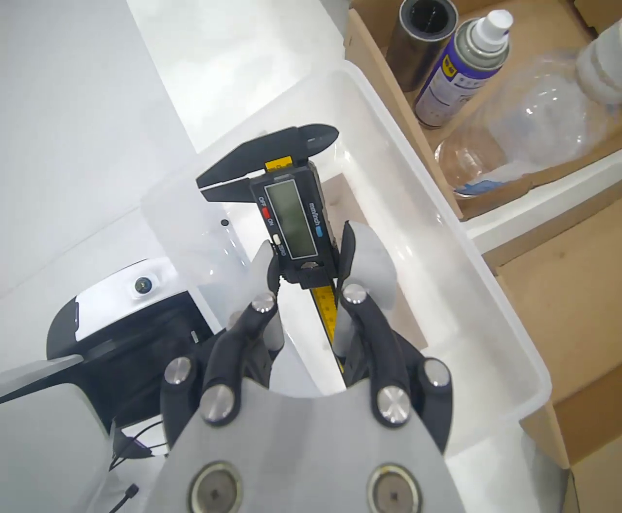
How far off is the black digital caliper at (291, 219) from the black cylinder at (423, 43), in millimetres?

204 mm

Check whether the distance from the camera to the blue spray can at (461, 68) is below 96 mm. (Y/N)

N

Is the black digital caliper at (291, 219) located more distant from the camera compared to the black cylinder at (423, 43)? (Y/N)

N

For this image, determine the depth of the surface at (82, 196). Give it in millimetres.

1075 mm

